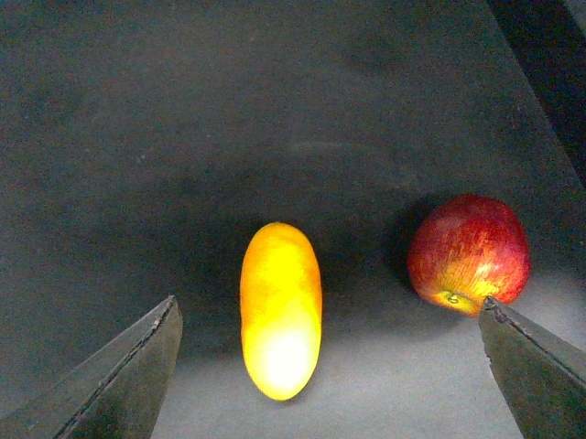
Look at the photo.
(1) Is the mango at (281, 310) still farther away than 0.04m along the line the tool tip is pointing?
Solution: yep
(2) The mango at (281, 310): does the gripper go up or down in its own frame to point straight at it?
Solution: In the gripper frame, the vertical direction toward the mango at (281, 310) is down.
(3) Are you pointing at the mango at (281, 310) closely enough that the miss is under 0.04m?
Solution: nope
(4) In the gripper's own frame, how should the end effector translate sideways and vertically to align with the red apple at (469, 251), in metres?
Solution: The alignment correction needed for the red apple at (469, 251) in gripper coordinates is 0.10m to the right and 0.06m down.
